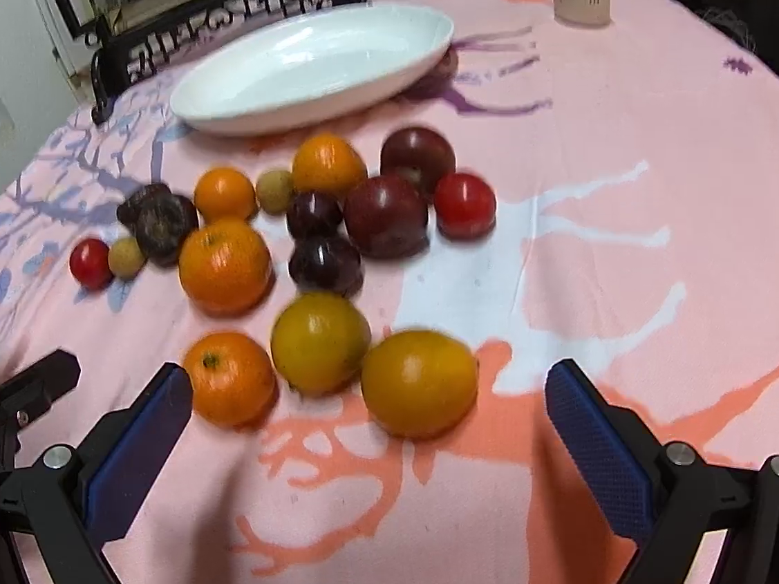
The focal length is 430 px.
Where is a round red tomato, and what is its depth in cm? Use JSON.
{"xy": [463, 196], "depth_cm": 18.5}
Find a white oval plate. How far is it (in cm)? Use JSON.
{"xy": [309, 68], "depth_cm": 37.8}
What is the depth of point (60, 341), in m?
0.20
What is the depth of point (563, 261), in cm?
17.4
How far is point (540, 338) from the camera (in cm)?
15.3
